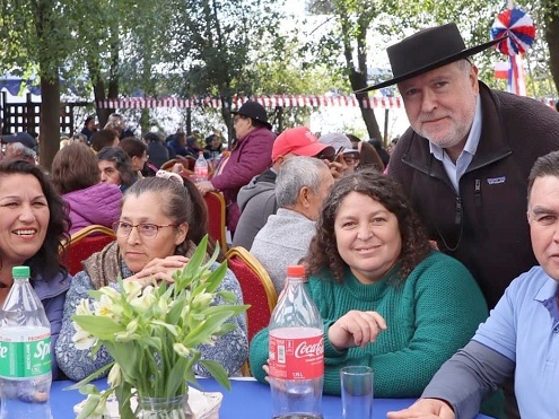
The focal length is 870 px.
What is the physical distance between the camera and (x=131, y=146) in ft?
30.3

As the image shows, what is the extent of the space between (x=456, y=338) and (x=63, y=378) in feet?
4.40

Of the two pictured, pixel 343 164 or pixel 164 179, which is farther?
pixel 343 164

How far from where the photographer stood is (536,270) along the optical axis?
268 cm

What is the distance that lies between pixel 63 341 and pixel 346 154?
5.56 metres

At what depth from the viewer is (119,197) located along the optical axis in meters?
5.86

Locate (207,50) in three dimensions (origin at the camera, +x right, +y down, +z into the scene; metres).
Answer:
(-1.88, -4.15, 22.54)

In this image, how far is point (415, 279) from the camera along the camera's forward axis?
9.52 feet

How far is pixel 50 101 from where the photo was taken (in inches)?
624

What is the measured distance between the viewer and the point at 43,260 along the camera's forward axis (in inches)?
128

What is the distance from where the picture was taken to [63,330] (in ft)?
9.72

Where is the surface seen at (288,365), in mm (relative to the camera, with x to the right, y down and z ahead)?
(23, 399, 2227)

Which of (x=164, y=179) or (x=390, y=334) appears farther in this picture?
(x=164, y=179)

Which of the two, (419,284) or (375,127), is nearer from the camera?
(419,284)

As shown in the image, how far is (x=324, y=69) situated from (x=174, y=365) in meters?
26.6

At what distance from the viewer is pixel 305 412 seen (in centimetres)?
233

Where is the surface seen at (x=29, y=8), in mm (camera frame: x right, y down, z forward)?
(-4141, -3337, 14406)

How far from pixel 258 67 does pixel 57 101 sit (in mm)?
8881

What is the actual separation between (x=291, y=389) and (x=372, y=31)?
2296cm

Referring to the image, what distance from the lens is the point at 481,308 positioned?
2942 mm

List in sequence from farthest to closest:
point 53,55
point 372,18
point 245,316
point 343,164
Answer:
point 372,18
point 53,55
point 343,164
point 245,316

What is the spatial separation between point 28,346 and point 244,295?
65.1 inches

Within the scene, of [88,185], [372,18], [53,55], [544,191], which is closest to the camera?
[544,191]
